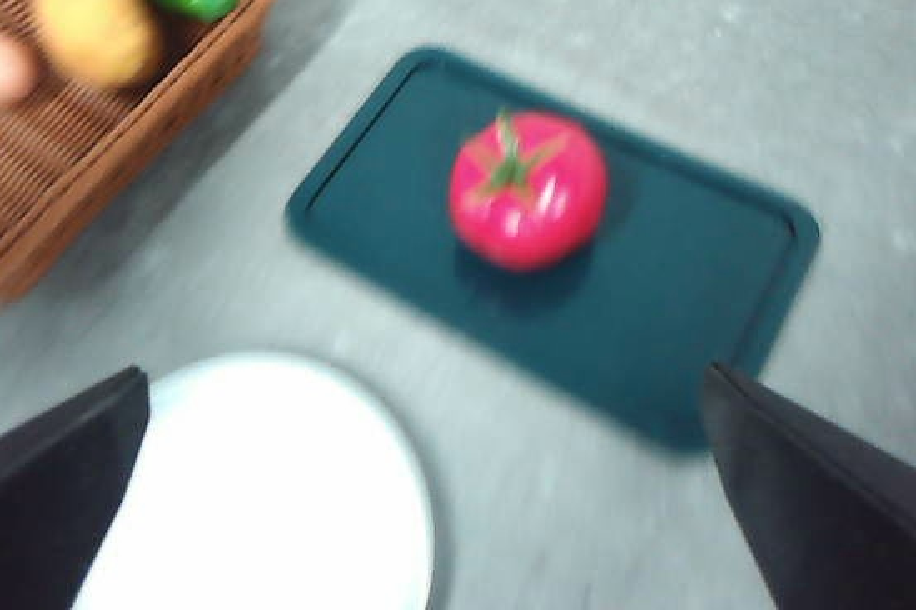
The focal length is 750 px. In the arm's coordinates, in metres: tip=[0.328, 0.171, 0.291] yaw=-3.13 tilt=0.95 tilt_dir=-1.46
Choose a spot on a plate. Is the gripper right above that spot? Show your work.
Plate: at (278, 492)
Going straight down, the gripper lands at: (498, 583)
Error right in the picture ≈ -0.105 m
Error up in the picture ≈ 0.039 m
Picture right, in the arm's axes = (cos(yaw), sin(yaw)) = (cos(-3.13), sin(-3.13)) = (-1.000, -0.012)
Picture up, in the arm's axes = (-sin(yaw), cos(yaw)) = (0.012, -1.000)
Move = error right × picture right + error up × picture up = -0.105 × (-1.000, -0.012) + 0.039 × (0.012, -1.000) = (0.105, -0.038) m
Goal = tip + move = (0.328, 0.171) + (0.105, -0.038) = (0.433, 0.133) m
Length of the move = √(0.105² + (-0.038)²) = 0.112 m
Lined up (within 0.02 m)? 0.112 ≥ 0.02, so no
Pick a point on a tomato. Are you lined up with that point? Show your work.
Tomato: at (527, 192)
Going straight down, the gripper lands at: (498, 583)
Error right in the picture ≈ 0.024 m
Error up in the picture ≈ 0.159 m
Picture right, in the arm's axes = (cos(yaw), sin(yaw)) = (cos(-3.13), sin(-3.13)) = (-1.000, -0.012)
Picture up, in the arm's axes = (-sin(yaw), cos(yaw)) = (0.012, -1.000)
Move = error right × picture right + error up × picture up = 0.024 × (-1.000, -0.012) + 0.159 × (0.012, -1.000) = (-0.022, -0.159) m
Goal = tip + move = (0.328, 0.171) + (-0.022, -0.159) = (0.306, 0.012) m
Length of the move = √((-0.022)² + (-0.159)²) = 0.161 m
Lined up (within 0.02 m)? 0.161 ≥ 0.02, so no
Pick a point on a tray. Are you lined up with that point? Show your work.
Tray: at (677, 294)
Going straight down, the gripper lands at: (498, 583)
Error right in the picture ≈ 0.100 m
Error up in the picture ≈ 0.135 m
Picture right, in the arm's axes = (cos(yaw), sin(yaw)) = (cos(-3.13), sin(-3.13)) = (-1.000, -0.012)
Picture up, in the arm's axes = (-sin(yaw), cos(yaw)) = (0.012, -1.000)
Move = error right × picture right + error up × picture up = 0.100 × (-1.000, -0.012) + 0.135 × (0.012, -1.000) = (-0.098, -0.136) m
Goal = tip + move = (0.328, 0.171) + (-0.098, -0.136) = (0.230, 0.035) m
Length of the move = √((-0.098)² + (-0.136)²) = 0.168 m
Lined up (within 0.02 m)? 0.168 ≥ 0.02, so no
